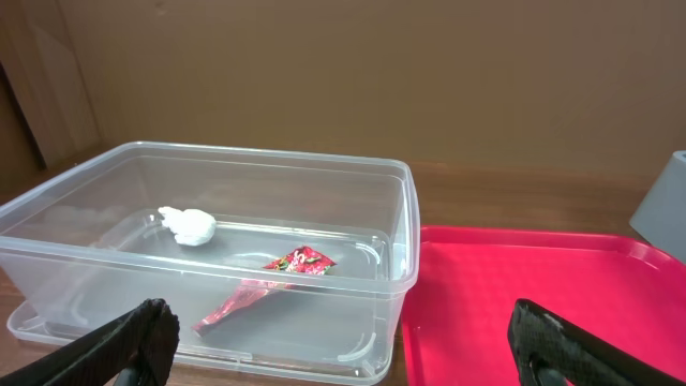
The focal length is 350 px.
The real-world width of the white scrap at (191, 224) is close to 1.6 inches.
